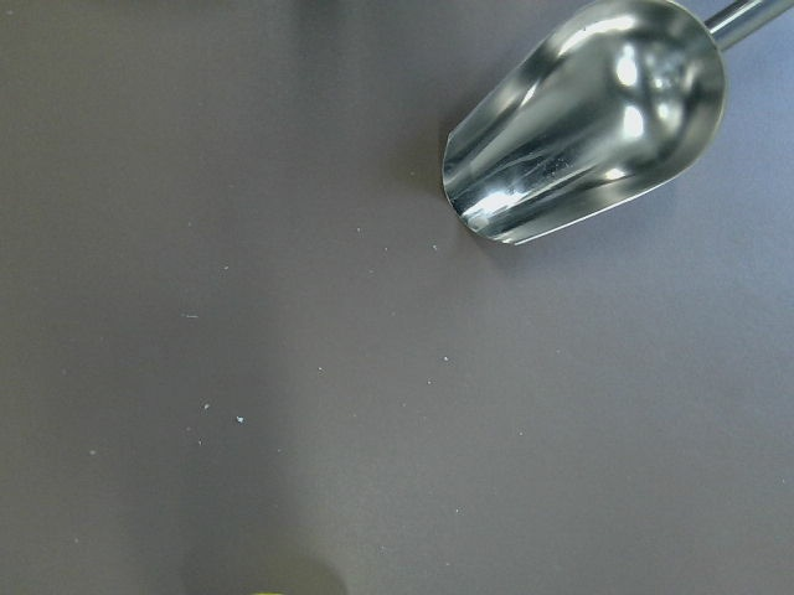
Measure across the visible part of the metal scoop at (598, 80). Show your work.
Actual size ≈ 9.7 cm
Edges: (552, 32), (684, 169)
Size in pixels = √((684 − 552)² + (169 − 32)²) = 190 px
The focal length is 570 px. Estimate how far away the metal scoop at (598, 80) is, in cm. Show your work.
Depth = focal length × actual size / size in pixels = 570 × 9.7 / 190 = 29.1 cm
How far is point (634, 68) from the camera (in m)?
0.295
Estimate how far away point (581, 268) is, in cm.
32.7
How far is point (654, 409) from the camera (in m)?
0.331
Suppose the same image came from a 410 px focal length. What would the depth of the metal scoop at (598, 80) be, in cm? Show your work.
Depth = focal length × actual size / size in pixels = 410 × 9.7 / 190 = 20.9 cm
